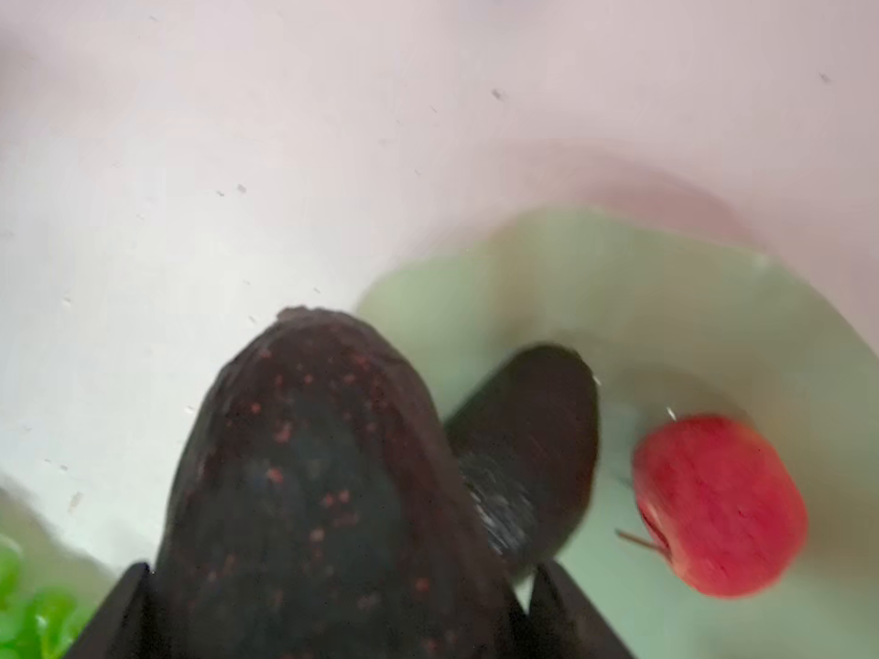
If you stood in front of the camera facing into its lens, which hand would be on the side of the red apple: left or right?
Left
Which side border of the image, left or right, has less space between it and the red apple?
Right
